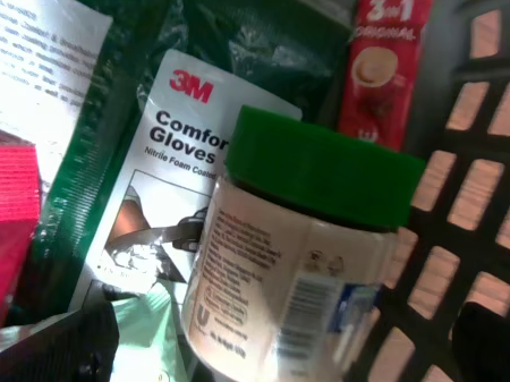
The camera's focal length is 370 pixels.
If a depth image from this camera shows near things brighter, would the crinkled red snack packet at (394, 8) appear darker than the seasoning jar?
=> yes
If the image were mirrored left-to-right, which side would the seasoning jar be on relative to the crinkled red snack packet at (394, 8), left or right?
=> right
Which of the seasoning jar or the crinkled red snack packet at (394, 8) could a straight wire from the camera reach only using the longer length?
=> the crinkled red snack packet
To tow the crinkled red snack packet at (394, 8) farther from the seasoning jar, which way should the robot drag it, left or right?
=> right
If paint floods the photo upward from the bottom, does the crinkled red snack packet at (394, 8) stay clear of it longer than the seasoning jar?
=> yes
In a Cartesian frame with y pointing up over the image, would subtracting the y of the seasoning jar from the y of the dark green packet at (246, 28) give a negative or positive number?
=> positive
